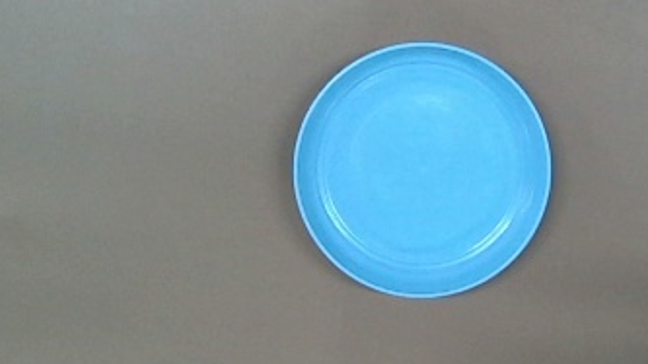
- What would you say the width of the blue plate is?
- 19.8cm
